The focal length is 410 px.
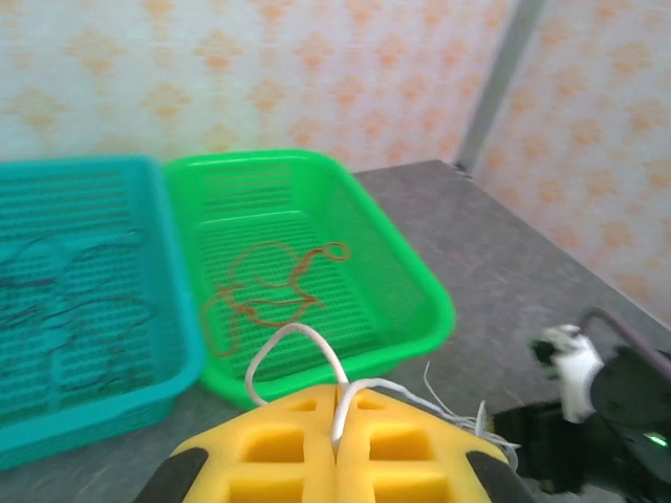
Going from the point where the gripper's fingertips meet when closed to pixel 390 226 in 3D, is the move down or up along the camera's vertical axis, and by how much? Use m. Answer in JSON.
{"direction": "up", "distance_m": 0.066}

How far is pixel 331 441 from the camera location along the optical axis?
2.64 inches

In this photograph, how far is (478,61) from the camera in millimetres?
777

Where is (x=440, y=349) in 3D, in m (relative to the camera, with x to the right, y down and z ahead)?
(0.135, 0.118, 0.502)

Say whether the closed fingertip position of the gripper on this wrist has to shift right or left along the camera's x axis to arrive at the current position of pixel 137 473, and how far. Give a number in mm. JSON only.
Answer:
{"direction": "left", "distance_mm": 166}

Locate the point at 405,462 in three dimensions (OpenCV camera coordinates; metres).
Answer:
(0.011, 0.031, 0.061)

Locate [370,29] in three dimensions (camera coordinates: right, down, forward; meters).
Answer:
(0.061, -0.339, 0.623)

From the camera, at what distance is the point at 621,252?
708 mm

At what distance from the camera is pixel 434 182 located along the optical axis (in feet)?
2.667

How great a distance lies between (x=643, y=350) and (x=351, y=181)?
392mm

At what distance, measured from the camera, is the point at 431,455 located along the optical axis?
65 millimetres

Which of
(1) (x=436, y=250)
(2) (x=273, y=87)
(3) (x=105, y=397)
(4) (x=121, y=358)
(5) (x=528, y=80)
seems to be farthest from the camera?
(5) (x=528, y=80)

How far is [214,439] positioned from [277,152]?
1.868 feet

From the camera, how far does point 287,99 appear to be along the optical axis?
0.625m

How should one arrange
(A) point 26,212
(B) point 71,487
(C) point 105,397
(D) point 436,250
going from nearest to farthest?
1. (B) point 71,487
2. (C) point 105,397
3. (A) point 26,212
4. (D) point 436,250

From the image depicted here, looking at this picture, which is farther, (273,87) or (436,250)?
(436,250)

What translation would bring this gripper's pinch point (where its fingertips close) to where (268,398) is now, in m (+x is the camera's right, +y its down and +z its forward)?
(-0.049, 0.079, 0.226)

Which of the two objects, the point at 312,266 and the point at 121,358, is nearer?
the point at 121,358

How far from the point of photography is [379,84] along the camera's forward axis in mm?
695

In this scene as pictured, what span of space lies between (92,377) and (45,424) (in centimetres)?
14.2

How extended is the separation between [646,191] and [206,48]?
697 millimetres

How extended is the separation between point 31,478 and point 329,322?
31.0 cm

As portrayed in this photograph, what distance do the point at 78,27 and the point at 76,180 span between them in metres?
0.170

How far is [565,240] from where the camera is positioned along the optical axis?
31.04 inches

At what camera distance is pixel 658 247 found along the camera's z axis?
65.8 cm

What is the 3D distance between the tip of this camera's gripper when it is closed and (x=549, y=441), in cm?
31.5
